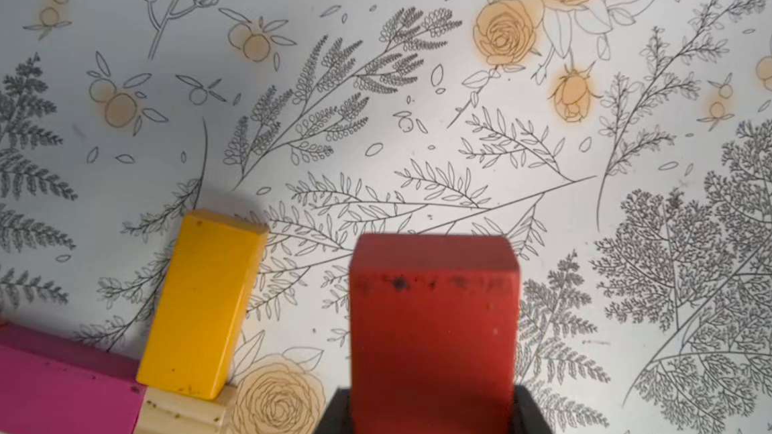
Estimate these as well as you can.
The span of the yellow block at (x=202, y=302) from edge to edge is 3.1 centimeters.
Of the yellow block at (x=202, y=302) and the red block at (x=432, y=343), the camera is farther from the yellow block.
